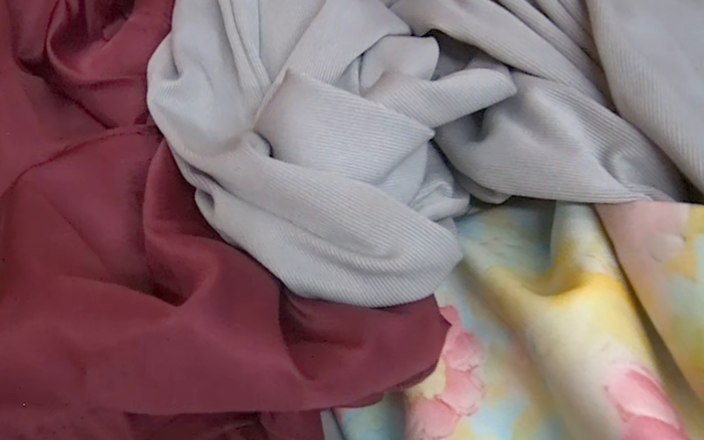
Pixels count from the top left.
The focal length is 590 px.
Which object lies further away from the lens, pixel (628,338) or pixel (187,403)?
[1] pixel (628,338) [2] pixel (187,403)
1
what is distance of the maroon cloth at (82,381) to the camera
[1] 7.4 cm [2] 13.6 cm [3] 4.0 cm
2
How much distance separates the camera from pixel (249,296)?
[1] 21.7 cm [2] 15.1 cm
2
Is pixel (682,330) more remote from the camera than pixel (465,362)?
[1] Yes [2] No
2
